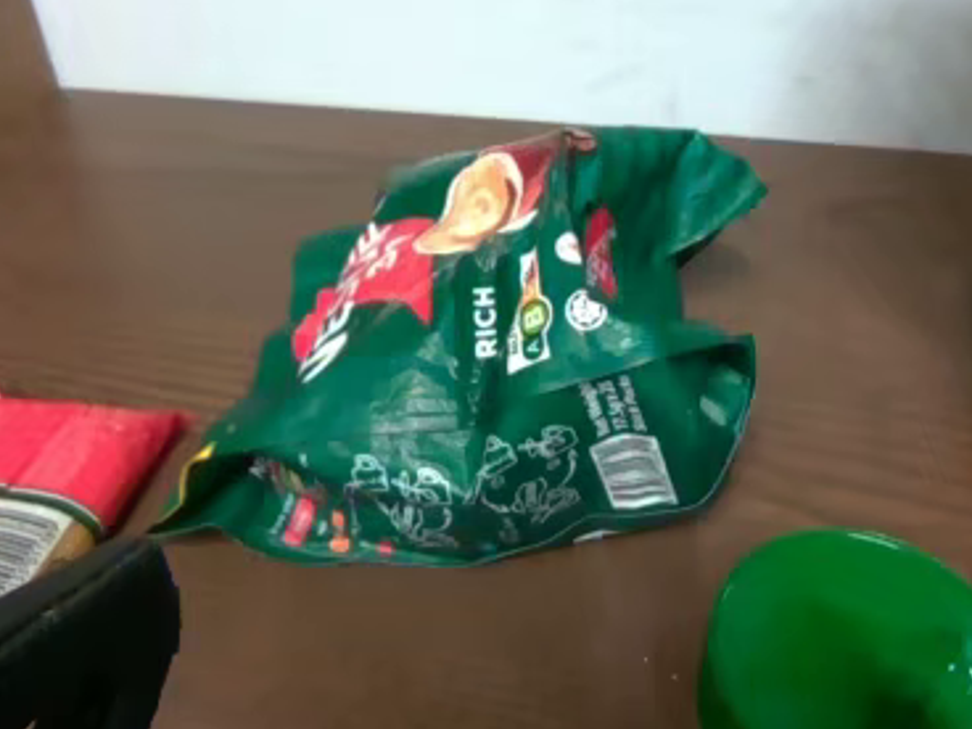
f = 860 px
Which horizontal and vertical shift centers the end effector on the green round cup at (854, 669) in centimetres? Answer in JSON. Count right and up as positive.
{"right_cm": 5.7, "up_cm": -8.0}
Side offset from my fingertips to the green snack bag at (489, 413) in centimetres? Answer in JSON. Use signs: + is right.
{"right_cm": -3.0}
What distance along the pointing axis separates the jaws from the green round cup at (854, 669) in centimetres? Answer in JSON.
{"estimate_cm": 5.5}
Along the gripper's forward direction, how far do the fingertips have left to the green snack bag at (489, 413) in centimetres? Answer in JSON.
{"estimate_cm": 15.6}
